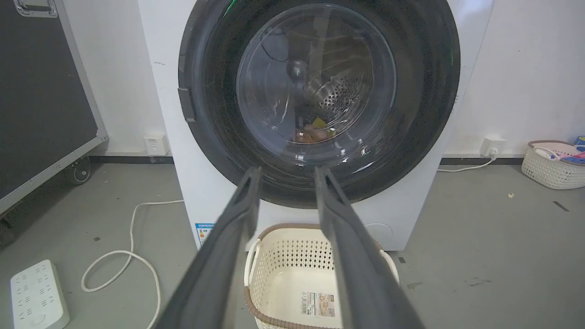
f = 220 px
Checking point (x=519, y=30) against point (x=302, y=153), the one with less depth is point (x=302, y=153).
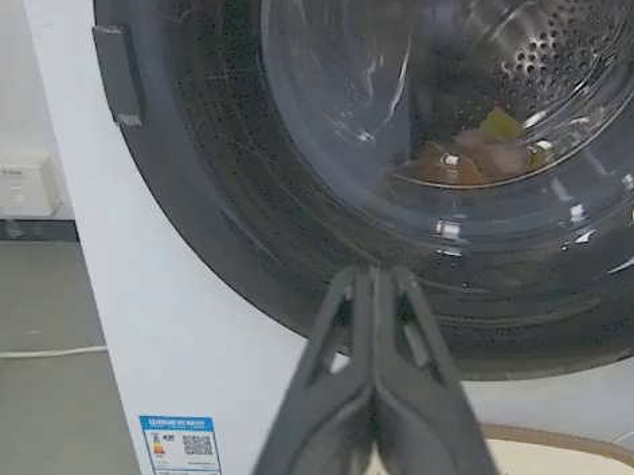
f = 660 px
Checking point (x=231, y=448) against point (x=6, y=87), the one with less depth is point (x=231, y=448).
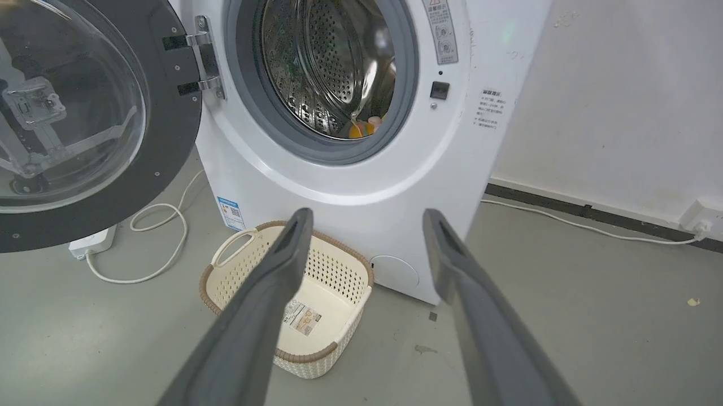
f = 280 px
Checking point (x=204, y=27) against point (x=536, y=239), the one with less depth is point (x=204, y=27).
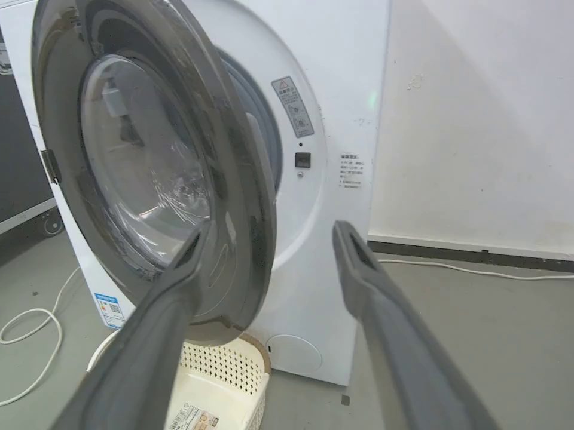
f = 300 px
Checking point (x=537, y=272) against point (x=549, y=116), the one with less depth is point (x=549, y=116).
